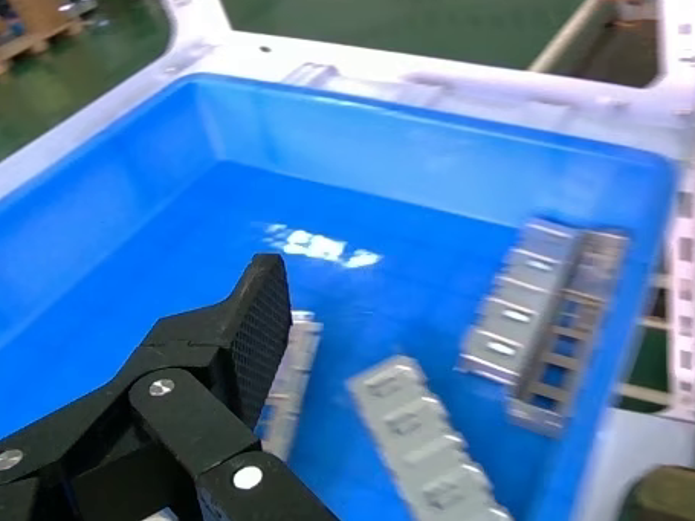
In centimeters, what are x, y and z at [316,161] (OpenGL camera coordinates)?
(-2.1, 7.3, -49.8)

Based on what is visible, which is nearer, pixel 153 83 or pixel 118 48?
pixel 153 83

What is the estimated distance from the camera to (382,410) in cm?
33.3

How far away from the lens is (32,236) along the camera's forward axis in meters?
0.443

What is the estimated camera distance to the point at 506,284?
1.229 feet

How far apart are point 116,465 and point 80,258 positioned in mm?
393

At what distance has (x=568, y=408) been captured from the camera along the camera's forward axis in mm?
315

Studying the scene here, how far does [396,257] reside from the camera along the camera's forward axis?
43.2 centimetres

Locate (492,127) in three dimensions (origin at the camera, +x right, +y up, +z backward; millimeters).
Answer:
(90, 83, -403)

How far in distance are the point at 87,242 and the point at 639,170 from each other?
35.7cm

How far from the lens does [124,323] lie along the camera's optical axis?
1.435 feet

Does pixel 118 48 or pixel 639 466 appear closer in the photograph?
pixel 639 466

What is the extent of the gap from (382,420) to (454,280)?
114mm

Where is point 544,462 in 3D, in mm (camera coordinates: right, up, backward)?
(94, -97, -310)

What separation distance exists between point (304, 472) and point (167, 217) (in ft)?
0.802

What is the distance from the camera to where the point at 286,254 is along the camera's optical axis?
45.7 cm

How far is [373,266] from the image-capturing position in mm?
430

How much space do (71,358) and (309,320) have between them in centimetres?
14.9

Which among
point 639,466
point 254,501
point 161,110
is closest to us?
point 254,501

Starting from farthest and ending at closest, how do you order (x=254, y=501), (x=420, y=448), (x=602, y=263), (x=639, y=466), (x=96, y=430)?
(x=639, y=466) > (x=602, y=263) > (x=420, y=448) > (x=96, y=430) > (x=254, y=501)

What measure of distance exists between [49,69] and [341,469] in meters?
4.533

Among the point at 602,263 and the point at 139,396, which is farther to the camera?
the point at 602,263

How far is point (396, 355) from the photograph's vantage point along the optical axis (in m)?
0.375
